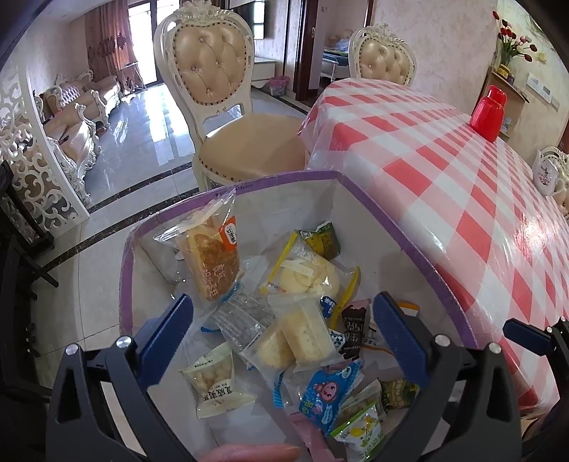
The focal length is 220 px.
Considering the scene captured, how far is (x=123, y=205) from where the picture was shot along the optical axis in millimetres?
1193

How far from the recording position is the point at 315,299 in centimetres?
22.4

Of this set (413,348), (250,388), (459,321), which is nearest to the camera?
(413,348)

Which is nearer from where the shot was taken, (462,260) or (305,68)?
(462,260)

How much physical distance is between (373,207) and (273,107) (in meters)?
2.485

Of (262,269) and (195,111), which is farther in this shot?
(195,111)

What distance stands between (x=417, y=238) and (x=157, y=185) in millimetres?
1560

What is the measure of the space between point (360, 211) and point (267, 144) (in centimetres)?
66.6

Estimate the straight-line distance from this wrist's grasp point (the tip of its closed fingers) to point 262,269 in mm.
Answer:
144

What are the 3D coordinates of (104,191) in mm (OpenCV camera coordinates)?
(-1405, -332, 1271)

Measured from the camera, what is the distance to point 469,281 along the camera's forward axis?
0.148 metres

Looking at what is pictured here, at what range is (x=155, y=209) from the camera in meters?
1.185

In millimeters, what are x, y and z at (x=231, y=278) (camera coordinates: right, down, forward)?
(-60, 52, 242)

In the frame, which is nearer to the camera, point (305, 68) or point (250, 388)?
point (250, 388)

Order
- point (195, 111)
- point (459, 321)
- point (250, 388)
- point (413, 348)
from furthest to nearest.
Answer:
1. point (195, 111)
2. point (250, 388)
3. point (459, 321)
4. point (413, 348)

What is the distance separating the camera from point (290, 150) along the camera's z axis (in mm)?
785

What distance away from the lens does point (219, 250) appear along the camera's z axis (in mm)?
202

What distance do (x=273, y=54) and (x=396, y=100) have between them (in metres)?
2.863

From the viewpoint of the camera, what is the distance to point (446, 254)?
0.165 m

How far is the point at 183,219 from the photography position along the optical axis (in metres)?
0.203

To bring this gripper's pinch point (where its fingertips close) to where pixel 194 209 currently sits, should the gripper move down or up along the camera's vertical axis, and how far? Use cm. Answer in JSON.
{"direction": "up", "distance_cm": 5.9}

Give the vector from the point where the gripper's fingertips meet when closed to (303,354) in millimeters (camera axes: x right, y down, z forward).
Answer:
(19, 78, 53)

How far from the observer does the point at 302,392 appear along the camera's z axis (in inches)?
6.38

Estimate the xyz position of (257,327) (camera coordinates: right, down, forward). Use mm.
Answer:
(-27, 98, 212)

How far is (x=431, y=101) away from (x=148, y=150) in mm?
2123

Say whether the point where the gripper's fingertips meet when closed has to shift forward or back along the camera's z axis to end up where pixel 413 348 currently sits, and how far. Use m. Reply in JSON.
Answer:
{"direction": "back", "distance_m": 0.062}

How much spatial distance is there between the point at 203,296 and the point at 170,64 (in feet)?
2.487
